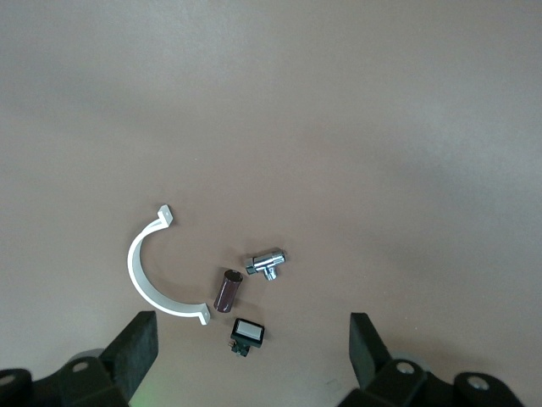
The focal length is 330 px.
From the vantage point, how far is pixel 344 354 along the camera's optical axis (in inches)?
21.49

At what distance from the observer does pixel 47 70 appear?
1.395 feet

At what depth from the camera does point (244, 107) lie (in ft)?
1.387

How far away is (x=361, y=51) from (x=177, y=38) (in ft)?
0.736

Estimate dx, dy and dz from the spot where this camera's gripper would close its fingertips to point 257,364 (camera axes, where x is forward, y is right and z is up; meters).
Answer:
(0.404, -0.017, -0.210)

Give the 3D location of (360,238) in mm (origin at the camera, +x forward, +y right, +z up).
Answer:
(474, 125, -45)

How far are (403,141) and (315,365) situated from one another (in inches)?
15.50

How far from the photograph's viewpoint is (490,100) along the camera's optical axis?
0.398 meters

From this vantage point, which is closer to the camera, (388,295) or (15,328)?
(388,295)

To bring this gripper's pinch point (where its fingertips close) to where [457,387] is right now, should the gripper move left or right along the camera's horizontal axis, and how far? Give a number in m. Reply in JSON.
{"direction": "right", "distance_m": 0.065}

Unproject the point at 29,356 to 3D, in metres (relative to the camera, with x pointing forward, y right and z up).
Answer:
(0.601, -0.451, -0.276)

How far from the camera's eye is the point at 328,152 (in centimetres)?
43.5

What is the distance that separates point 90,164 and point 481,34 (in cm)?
52.8

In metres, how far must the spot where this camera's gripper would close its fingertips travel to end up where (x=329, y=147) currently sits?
0.314

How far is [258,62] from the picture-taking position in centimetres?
40.3

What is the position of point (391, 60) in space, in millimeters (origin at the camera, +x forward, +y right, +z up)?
(392, 142, 176)

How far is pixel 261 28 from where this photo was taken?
1.280ft

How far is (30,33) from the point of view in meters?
0.411

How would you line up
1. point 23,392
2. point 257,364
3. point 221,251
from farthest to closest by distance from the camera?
1. point 257,364
2. point 221,251
3. point 23,392

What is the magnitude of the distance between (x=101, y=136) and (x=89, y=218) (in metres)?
0.130

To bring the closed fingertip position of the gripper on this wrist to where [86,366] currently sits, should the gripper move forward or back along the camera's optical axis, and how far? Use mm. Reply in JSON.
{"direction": "back", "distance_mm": 60}

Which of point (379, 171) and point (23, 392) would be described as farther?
point (379, 171)

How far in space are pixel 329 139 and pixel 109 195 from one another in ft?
1.071

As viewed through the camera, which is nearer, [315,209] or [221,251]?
[315,209]

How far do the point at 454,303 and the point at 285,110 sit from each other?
38.5 centimetres

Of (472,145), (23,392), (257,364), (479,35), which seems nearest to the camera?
(23,392)

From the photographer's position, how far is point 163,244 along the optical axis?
501mm
